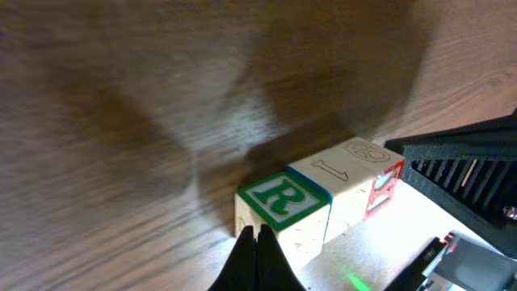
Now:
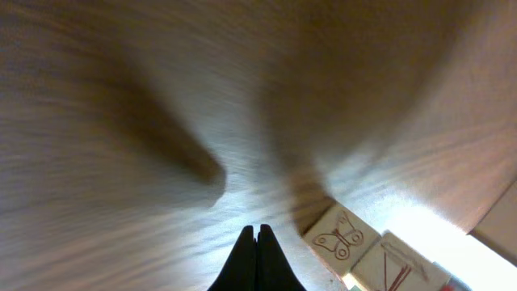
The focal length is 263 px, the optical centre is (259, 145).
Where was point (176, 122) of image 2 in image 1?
moved
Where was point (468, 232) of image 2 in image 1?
hidden
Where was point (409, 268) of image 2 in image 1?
moved
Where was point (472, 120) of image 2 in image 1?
[426, 90]
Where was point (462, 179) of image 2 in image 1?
hidden
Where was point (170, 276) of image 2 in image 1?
out of view
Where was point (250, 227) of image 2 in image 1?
on the gripper
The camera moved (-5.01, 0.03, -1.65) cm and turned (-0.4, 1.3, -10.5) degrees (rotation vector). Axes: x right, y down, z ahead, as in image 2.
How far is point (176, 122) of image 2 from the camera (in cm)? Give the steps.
Same point in image 1: it moved, so can't triangulate
Depth: about 7.4 cm
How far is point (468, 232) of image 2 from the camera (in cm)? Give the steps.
Same point in image 1: hidden, so can't triangulate
Depth: about 68.3 cm
